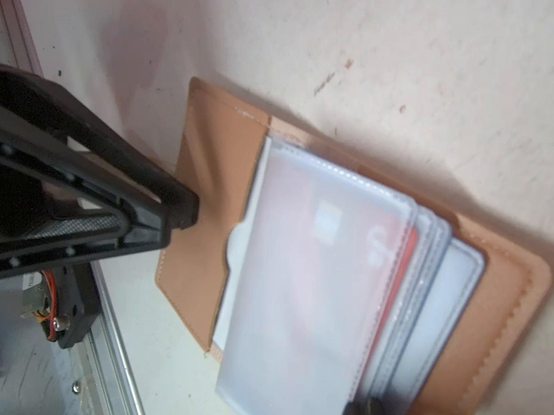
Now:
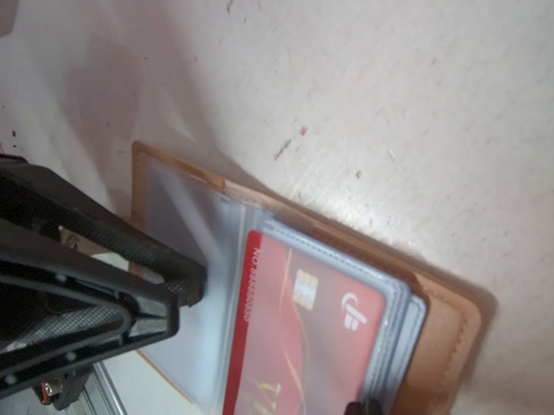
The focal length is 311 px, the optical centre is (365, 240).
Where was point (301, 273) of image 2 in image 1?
[323, 204]
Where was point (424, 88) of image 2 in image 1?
[486, 14]
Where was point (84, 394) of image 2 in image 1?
[89, 336]
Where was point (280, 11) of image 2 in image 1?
out of view
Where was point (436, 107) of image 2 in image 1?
[497, 34]
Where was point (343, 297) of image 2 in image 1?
[369, 231]
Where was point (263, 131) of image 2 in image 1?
[307, 64]
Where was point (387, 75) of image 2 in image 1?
[446, 2]
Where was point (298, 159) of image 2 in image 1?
[339, 93]
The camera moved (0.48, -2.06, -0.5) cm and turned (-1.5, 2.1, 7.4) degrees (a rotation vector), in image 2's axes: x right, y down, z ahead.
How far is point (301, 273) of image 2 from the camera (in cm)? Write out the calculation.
Match in image 1: (323, 204)
Lens distortion: small
Without the rotation = (323, 204) rotated by (1.5, -2.1, -7.4) degrees = (306, 202)
Disparity in y = 202 - 273 = -71 px
Pixels from centre = 202 - 240 = -38 px
Depth = (focal length * move down - pixels from centre * move ahead) / disparity = (311 * (-2.06) - (-38) * (-0.5)) / (-71) = (-640.66 - 19) / (-71) = -659.66 / (-71) = 9.3 cm
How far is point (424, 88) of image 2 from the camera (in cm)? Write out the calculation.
Match in image 1: (486, 14)
Lens distortion: small, but non-square pixels can throw off triangulation
Depth: about 8.3 cm
